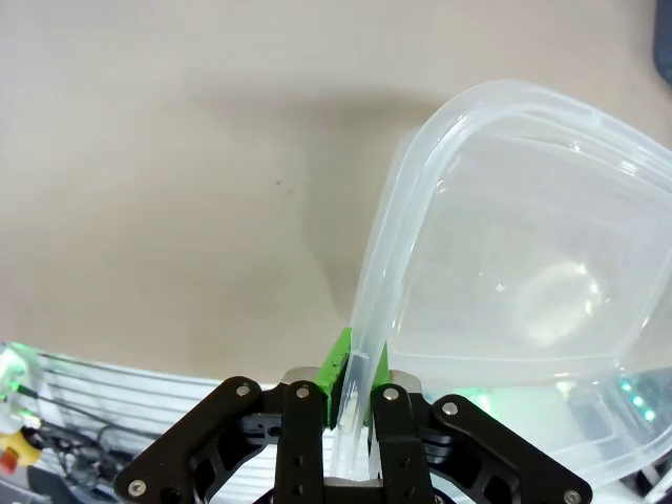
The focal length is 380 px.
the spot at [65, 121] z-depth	7.2 in
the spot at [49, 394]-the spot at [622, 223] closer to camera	the spot at [622, 223]
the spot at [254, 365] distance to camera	10.5 in
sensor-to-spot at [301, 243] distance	9.1 in
